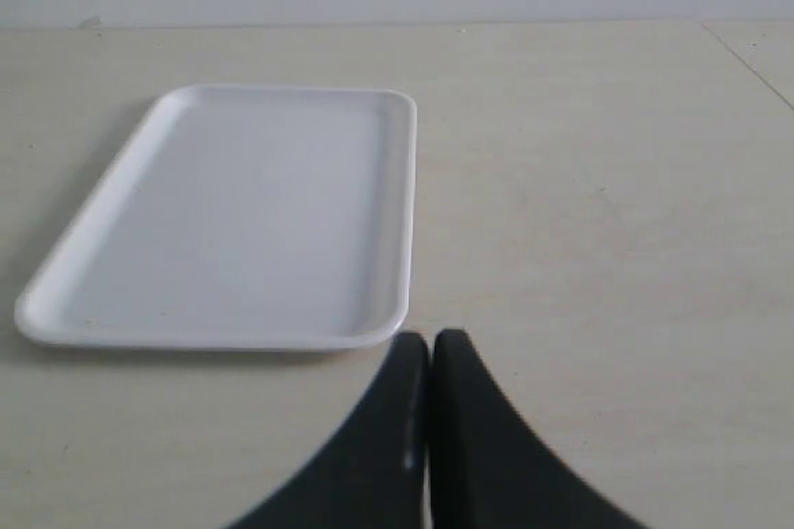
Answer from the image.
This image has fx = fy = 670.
- Left or right: where is the tray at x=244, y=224 relative to the jaws?
= left
- Tell me the distance from the viewpoint to the tray. Use centimetres.
= 40.9
